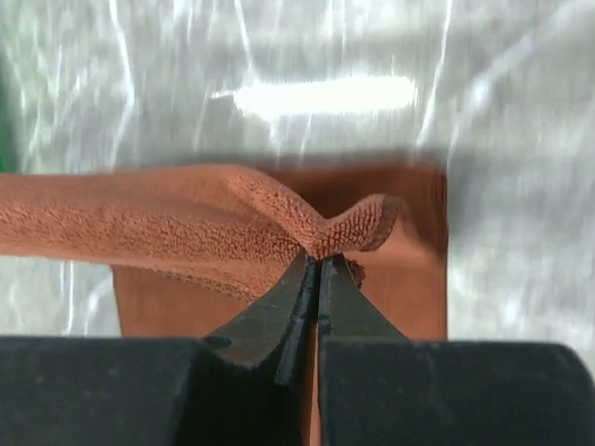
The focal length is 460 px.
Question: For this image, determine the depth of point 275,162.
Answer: 33 centimeters.

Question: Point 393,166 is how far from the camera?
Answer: 30 centimeters.

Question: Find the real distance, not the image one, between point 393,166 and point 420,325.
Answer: 11 centimeters.

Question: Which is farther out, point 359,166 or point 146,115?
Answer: Point 146,115.

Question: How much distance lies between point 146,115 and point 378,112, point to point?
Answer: 19 centimeters.

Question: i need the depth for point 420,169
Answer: 29 centimeters.

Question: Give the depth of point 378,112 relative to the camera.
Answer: 29 centimeters.

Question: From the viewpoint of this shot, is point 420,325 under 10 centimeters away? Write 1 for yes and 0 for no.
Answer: 0

